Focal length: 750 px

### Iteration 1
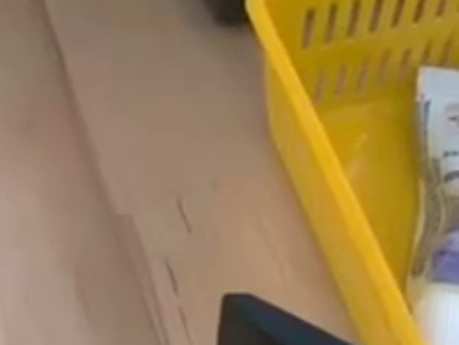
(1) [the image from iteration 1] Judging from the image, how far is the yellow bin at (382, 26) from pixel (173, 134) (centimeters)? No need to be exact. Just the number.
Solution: 7
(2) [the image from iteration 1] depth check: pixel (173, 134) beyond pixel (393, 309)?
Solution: yes

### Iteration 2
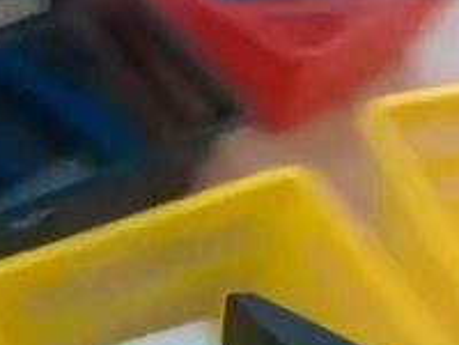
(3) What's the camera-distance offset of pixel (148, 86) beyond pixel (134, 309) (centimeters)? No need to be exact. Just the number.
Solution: 6
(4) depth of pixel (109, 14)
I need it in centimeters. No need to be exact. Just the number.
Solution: 32
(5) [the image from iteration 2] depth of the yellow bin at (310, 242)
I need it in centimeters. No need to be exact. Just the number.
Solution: 24
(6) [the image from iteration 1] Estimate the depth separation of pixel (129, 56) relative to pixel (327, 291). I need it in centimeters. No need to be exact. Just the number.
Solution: 4
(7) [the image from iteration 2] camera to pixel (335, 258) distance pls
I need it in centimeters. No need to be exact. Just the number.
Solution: 23
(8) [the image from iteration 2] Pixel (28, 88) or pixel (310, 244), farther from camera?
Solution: pixel (28, 88)
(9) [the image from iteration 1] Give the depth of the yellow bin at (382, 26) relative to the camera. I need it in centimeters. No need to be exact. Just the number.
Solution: 25
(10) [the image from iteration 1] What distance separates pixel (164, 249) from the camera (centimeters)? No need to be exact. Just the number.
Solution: 24
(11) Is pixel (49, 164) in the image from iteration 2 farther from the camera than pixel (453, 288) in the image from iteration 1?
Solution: yes
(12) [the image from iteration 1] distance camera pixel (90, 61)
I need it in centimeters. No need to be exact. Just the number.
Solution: 27
